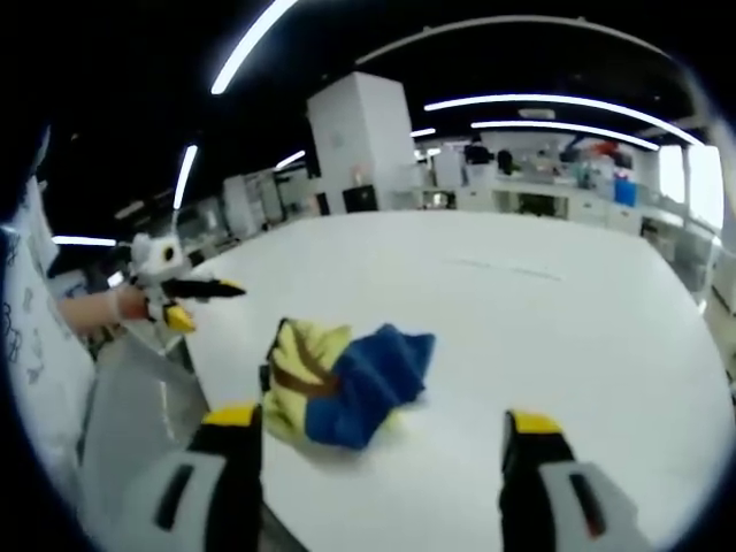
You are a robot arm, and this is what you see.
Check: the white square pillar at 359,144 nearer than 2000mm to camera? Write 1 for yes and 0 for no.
0
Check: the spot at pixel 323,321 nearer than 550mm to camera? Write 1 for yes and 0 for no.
1
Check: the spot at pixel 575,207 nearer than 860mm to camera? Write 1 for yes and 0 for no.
0
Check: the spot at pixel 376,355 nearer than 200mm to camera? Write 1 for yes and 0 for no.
0
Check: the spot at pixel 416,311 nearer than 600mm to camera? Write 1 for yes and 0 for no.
1
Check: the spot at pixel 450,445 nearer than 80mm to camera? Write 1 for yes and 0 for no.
0
